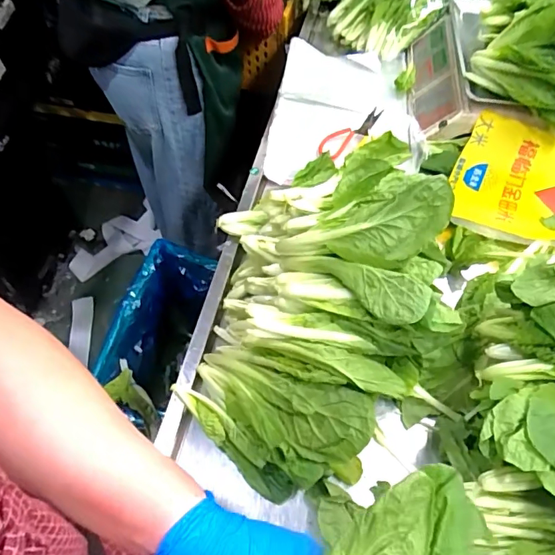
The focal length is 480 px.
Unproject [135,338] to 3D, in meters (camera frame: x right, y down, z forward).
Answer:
(-0.265, 0.116, 0.925)

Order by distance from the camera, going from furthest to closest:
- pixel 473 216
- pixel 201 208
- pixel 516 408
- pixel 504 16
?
pixel 201 208 → pixel 504 16 → pixel 473 216 → pixel 516 408

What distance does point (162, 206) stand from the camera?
1.293 m

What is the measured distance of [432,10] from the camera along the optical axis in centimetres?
98.6

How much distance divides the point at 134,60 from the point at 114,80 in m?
0.079

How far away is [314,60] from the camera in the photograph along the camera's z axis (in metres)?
0.978

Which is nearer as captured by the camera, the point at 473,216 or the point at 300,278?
the point at 300,278

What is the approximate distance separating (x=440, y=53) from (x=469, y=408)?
0.688 m

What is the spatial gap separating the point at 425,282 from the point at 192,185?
0.809 metres

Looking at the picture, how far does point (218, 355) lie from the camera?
0.585 meters

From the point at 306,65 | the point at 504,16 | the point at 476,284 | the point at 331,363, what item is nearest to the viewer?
the point at 331,363

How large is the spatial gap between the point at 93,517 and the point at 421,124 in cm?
78.2

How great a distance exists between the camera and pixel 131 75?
0.959 meters

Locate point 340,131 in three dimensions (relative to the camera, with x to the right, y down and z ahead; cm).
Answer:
(11.4, -25.9, 86.9)

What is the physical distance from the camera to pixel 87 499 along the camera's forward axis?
12.22 inches

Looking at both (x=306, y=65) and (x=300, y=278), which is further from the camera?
(x=306, y=65)

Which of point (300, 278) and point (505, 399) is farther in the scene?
point (300, 278)

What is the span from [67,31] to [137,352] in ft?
2.074

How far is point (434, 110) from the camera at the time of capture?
84.7 centimetres

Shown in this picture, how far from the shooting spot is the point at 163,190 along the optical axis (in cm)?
124.3

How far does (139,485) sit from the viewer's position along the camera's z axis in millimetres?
310

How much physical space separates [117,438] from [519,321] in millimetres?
417

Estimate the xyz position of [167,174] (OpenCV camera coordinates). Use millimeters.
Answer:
(-261, -243, 1181)
